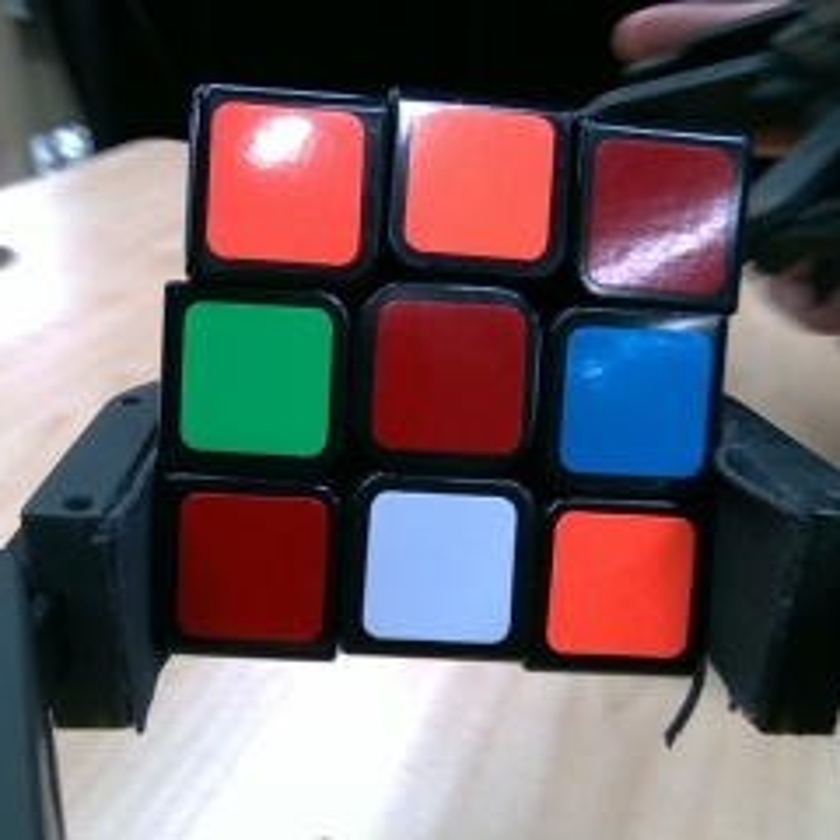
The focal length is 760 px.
### Say the depth of the scrambled puzzle cube at (x=453, y=306).
8.3 cm

### Tell me if the scrambled puzzle cube at (x=453, y=306) would slide into a 9 cm opening without touching the sides.
Yes

